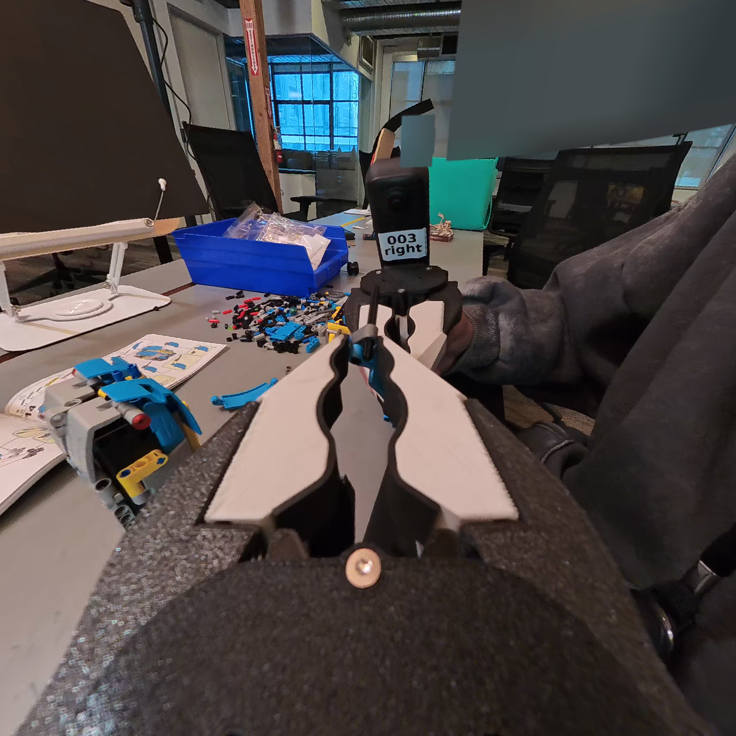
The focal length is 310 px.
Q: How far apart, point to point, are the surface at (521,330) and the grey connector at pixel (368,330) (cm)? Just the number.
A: 25.2
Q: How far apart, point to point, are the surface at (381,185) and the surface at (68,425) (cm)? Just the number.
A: 23.6
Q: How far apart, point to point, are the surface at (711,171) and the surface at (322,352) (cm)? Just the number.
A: 690.5
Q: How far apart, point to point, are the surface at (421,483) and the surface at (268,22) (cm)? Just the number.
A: 658.4
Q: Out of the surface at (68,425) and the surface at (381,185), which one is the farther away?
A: surface at (381,185)
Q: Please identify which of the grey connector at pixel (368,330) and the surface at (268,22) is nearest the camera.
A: grey connector at pixel (368,330)
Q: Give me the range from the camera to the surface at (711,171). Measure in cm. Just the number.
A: 428.7
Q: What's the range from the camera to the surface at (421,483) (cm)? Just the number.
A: 7.0
